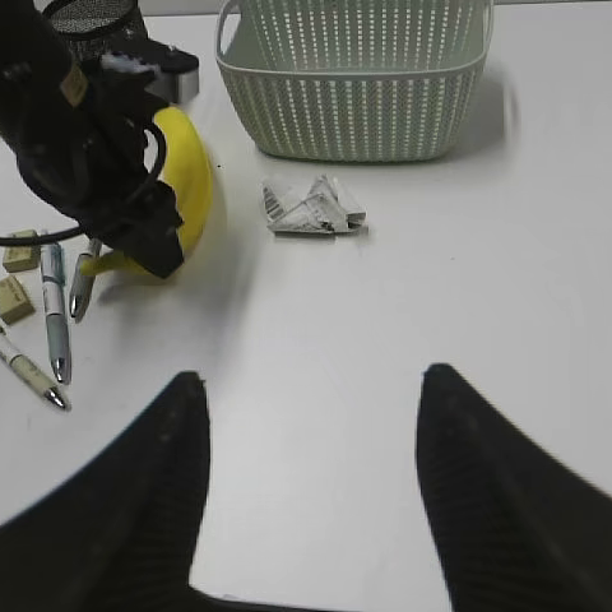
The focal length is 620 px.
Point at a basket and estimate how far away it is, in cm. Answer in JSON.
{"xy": [333, 79], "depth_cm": 44.1}
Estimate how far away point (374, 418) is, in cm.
36.9
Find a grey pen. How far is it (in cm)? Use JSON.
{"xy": [52, 273], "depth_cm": 45.6}
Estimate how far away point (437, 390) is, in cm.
10.7
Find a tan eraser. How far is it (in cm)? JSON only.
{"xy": [9, 298], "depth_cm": 44.3}
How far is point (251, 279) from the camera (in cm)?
44.6
